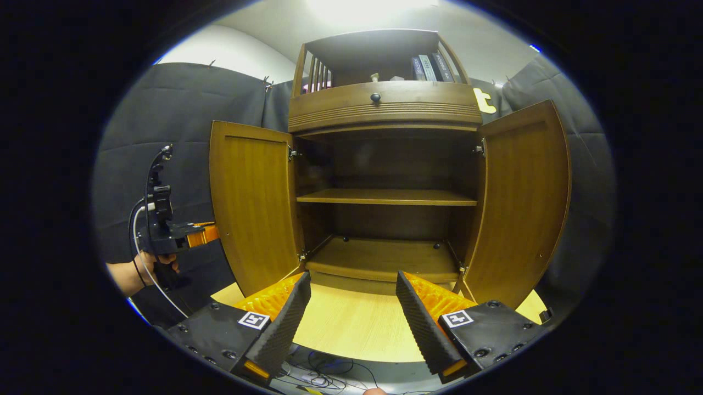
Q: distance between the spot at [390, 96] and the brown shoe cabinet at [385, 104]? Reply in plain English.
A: They're about 0.034 m apart.
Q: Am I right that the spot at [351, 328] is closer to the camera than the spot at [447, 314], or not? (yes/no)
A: no
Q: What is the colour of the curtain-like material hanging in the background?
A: Black or dark grey.
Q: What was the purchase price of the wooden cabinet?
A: The photo cannot show that.
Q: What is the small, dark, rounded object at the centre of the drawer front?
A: It is the knob of the drawer.
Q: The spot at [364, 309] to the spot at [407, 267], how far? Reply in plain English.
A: Estimated: 0.220 m.
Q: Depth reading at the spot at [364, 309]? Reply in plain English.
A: 0.444 m.
